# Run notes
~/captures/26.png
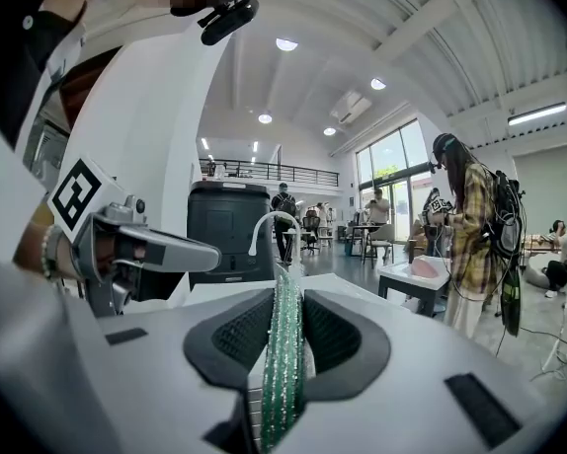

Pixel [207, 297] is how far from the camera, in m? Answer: Maybe 0.54 meters.
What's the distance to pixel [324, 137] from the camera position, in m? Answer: Roughly 5.98 meters from the viewpoint.
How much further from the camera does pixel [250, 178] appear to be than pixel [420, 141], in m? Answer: Depth difference is 2.88 meters.
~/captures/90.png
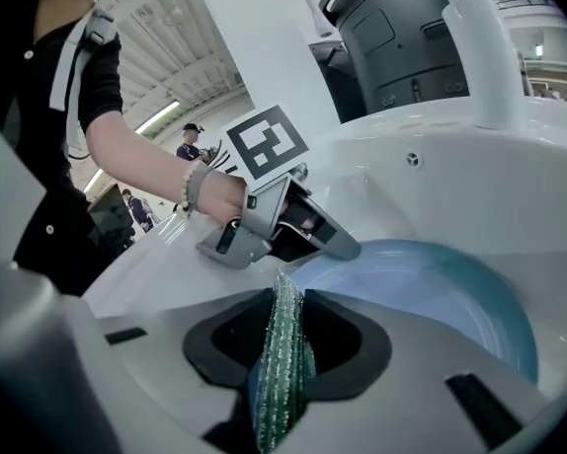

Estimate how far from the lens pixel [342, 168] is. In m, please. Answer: I'd estimate 0.30 meters.
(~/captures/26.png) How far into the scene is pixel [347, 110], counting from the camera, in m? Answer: It's 3.97 meters away.
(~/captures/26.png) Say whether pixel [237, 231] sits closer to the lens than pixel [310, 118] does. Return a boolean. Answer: True
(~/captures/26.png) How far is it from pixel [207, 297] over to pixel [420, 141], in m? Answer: Looks like 5.63 meters.
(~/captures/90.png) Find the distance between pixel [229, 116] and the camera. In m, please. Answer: About 2.77 meters.
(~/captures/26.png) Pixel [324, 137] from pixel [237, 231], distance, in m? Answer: Somewhere around 6.89 meters.
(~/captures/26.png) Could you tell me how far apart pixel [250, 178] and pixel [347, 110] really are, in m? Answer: I'd say 4.47 meters.
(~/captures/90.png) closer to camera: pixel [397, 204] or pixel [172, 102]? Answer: The nearer one is pixel [397, 204].
